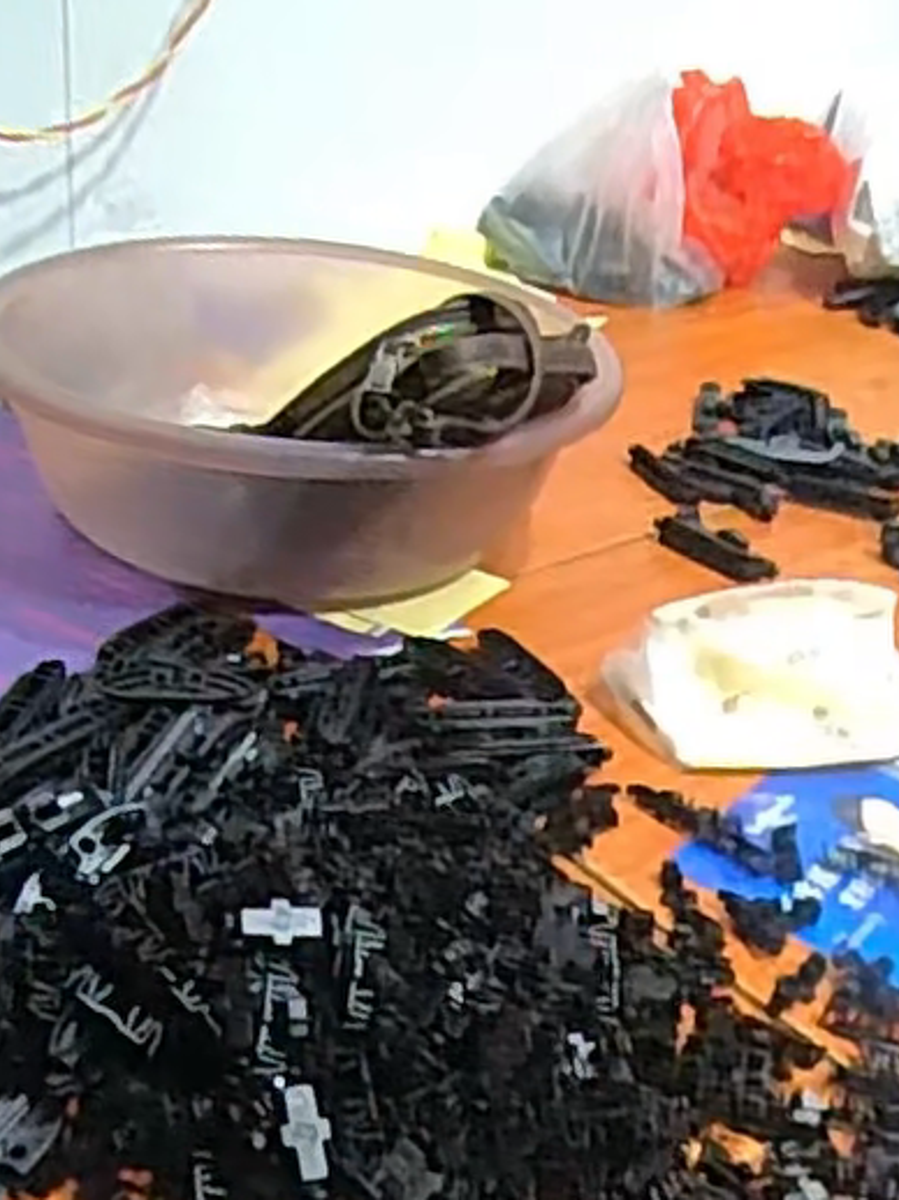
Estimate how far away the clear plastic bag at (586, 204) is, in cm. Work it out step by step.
Edges: (492, 260), (712, 260)
Actual span: about 20.3 cm
Span in pixels = 712 - 492 = 220 px
Focal length: about 1390 px
Depth = focal length * actual span / span in pixels = 1390 * 20.3 / 220 = 128.3 cm
